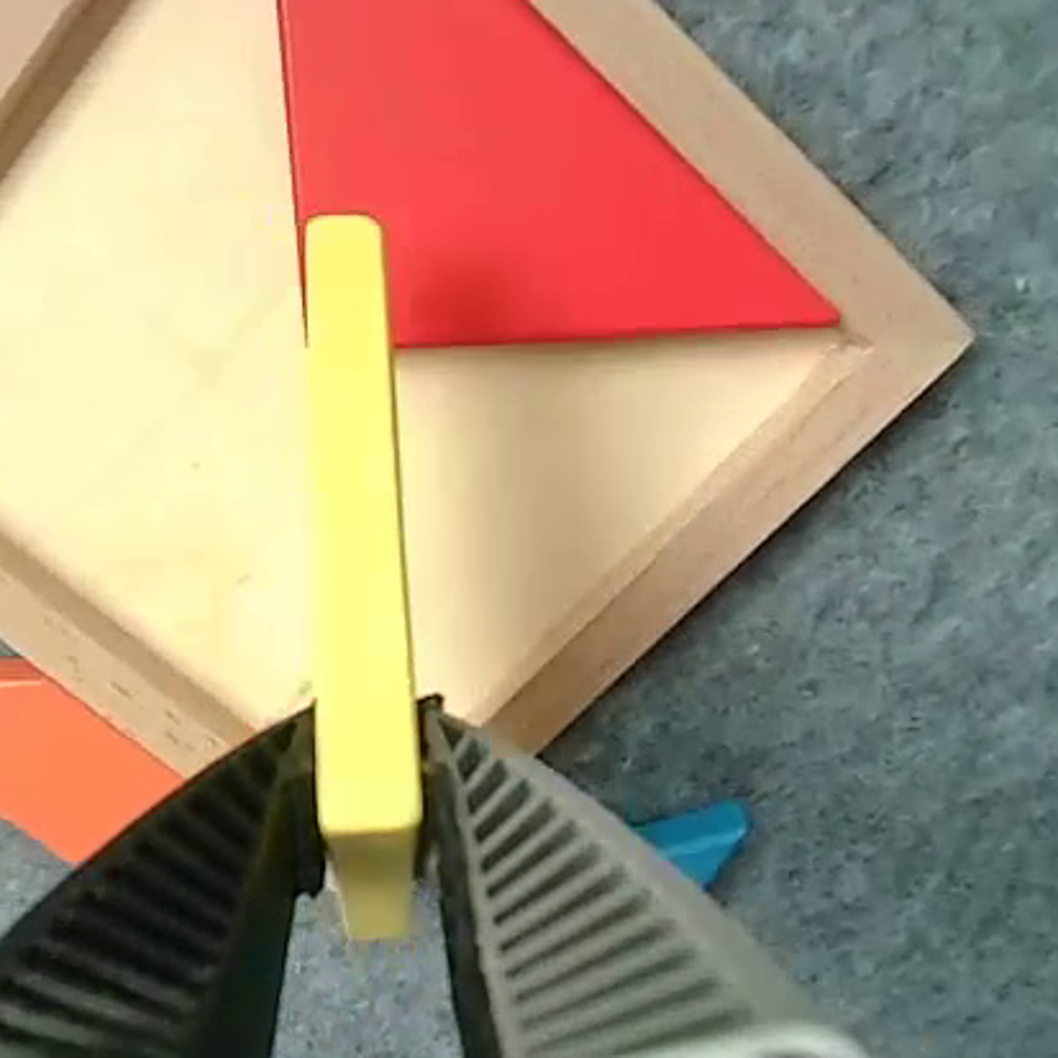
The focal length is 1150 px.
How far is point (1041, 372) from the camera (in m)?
0.155
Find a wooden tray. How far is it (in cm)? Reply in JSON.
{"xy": [26, 354], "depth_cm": 15.9}
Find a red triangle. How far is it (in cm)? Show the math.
Location: (539, 213)
Edge pixels: (550, 25), (566, 340)
Size in the image = sqrt((566 - 550)**2 + (340 - 25)**2) = 315 px
Physical size ~ 3.6 cm
Distance from the camera = focal length * physical size / size in the image = 1150 * 3.6 / 315 = 13.1 cm
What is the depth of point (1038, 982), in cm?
18.7
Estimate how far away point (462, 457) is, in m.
0.160
